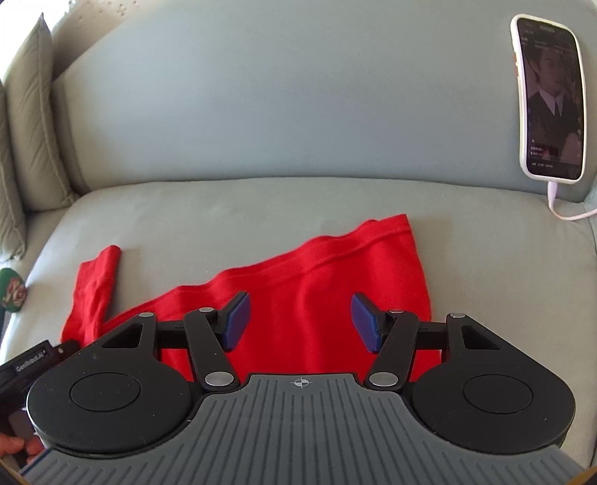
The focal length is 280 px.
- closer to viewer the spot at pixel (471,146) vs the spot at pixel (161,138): The spot at pixel (471,146).
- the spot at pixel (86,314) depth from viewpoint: 8.7 in.
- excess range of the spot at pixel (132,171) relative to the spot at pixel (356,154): 4.6 in.
